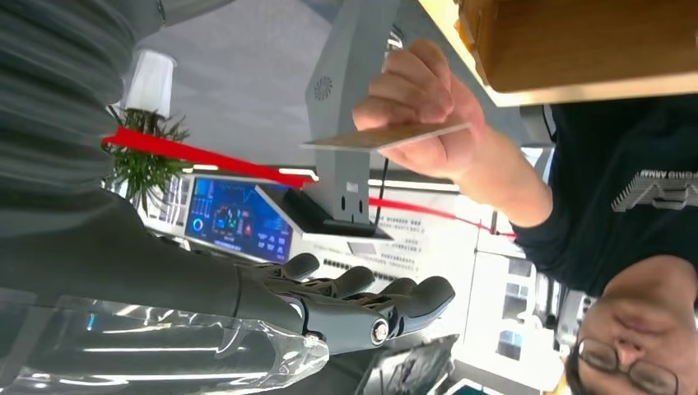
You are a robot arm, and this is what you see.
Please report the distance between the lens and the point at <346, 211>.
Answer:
Approximately 138.4cm
